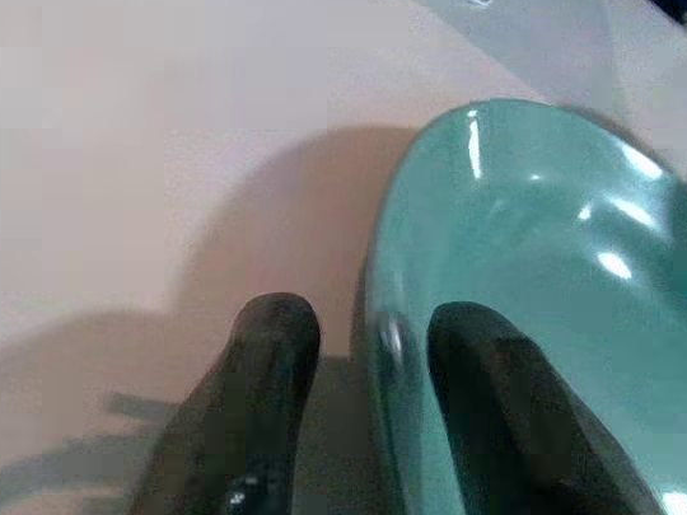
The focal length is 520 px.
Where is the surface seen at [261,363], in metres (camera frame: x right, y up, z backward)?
(-0.012, -0.015, -0.073)

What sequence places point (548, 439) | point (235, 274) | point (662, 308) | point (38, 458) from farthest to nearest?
point (662, 308), point (235, 274), point (38, 458), point (548, 439)

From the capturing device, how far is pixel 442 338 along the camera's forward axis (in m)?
0.09

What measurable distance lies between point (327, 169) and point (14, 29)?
3.37 inches

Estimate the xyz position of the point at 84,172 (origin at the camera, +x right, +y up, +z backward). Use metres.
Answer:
(-0.059, 0.019, -0.116)

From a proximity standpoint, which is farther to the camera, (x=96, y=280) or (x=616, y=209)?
(x=616, y=209)

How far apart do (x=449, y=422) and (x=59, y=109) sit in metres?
0.11

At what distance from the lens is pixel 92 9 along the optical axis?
140mm

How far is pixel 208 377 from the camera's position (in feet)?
0.24

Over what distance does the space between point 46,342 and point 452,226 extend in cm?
10.4

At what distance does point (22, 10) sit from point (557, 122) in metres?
0.16

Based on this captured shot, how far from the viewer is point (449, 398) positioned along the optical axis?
0.08 meters

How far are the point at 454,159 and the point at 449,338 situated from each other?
0.08 metres

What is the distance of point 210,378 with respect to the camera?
73mm

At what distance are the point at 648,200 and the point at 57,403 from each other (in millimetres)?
201

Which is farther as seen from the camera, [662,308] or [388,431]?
[662,308]

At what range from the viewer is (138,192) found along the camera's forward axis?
12.0 centimetres

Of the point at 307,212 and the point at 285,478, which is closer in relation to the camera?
the point at 285,478

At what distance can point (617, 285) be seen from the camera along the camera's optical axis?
7.43 inches

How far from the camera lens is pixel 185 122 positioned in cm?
13.7

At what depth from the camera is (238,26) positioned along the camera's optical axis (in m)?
0.17

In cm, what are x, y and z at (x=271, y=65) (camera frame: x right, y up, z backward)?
(-2.3, 6.1, -16.6)

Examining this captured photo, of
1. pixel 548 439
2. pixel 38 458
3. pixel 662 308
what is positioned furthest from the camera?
pixel 662 308
